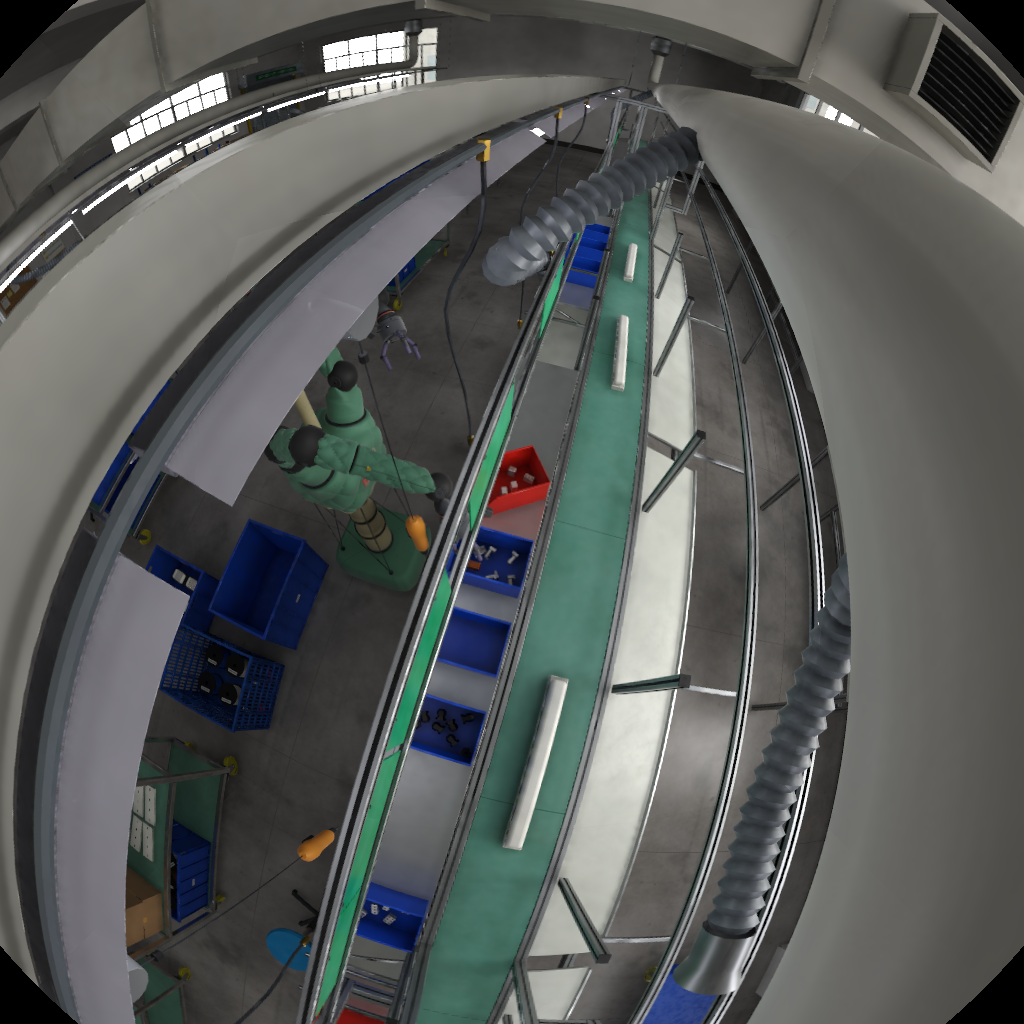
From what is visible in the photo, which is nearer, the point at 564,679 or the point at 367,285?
the point at 367,285

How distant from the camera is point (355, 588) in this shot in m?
2.35

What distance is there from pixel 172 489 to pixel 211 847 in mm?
2696

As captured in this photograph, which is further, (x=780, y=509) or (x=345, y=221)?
(x=780, y=509)

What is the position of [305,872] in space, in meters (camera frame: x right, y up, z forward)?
(-1.234, -2.154, 1.501)

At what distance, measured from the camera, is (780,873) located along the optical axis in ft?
1.19

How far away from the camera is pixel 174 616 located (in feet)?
0.73

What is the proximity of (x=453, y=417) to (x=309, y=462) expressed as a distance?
86.44 inches

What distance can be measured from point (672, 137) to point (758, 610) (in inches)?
111.51

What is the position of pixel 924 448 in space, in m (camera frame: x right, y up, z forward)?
(0.135, 0.021, 0.082)

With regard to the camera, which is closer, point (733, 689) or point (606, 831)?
point (606, 831)

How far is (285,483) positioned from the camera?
263.2 cm

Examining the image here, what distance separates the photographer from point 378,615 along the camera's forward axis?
229.2 cm

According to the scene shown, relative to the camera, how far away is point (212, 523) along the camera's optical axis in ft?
8.00

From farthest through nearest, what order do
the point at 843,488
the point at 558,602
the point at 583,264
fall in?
the point at 583,264 → the point at 558,602 → the point at 843,488

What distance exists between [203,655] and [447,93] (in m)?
3.01

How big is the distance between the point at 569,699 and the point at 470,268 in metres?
4.40

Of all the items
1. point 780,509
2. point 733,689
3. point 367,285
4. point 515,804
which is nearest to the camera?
point 367,285

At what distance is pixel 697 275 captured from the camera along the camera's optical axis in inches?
175.66

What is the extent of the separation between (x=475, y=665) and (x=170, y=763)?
90.93 inches

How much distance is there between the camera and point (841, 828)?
75 mm

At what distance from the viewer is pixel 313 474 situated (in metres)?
1.25

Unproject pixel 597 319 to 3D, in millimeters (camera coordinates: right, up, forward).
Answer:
(478, 1076, 2054)
